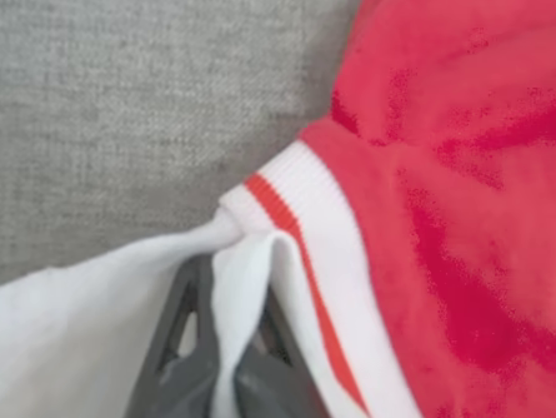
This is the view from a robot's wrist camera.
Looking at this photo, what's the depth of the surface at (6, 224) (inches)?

4.0 in

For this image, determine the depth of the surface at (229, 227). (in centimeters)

9.5 cm

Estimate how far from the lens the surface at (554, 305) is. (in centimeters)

12.1 cm

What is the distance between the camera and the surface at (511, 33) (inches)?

5.1 in

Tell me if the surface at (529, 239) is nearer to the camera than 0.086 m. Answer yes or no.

no

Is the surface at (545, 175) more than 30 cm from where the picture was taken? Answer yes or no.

no

